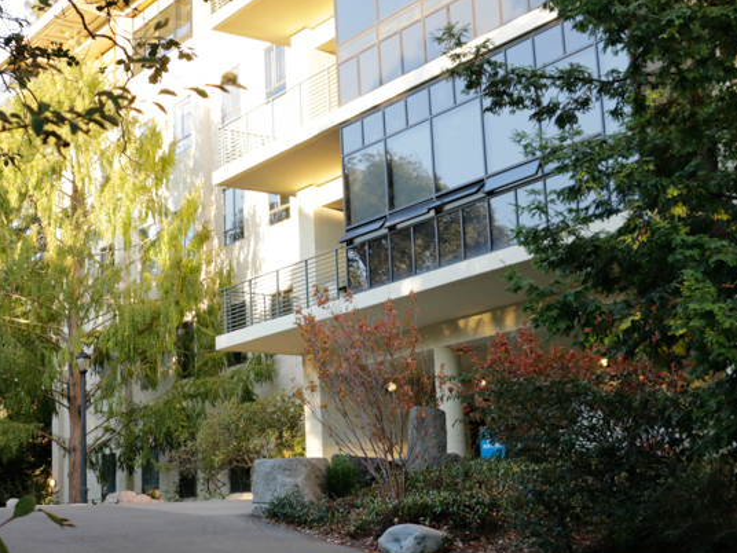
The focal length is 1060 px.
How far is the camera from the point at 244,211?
1185 inches

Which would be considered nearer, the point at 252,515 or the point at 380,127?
the point at 252,515

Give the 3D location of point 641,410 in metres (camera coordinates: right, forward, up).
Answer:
(2.42, 9.72, -1.19)

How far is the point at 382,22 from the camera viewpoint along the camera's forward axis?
73.7ft

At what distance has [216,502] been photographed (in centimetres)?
1968

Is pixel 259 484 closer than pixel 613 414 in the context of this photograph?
No

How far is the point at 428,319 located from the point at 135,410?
29.2 feet

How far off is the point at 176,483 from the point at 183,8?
14592mm

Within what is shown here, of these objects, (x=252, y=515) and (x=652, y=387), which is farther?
(x=252, y=515)

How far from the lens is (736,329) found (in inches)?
308

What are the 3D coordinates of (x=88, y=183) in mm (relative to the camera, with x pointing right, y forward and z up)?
(-7512, 27902, 2496)

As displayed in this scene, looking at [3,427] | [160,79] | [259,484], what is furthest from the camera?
[3,427]

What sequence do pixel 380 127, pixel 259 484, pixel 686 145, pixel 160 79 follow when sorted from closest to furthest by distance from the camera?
pixel 160 79, pixel 686 145, pixel 259 484, pixel 380 127

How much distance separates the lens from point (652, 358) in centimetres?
925

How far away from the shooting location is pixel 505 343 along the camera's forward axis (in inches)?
522

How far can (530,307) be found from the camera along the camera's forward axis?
9.81 meters

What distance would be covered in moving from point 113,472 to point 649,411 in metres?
24.2

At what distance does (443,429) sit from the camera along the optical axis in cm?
1810

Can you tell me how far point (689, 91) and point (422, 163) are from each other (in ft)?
40.9

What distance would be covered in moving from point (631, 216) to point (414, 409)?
870 cm

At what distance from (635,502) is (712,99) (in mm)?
3548

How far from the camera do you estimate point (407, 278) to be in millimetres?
21152

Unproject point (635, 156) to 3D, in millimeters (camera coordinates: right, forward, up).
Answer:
(2429, 9958, 1101)
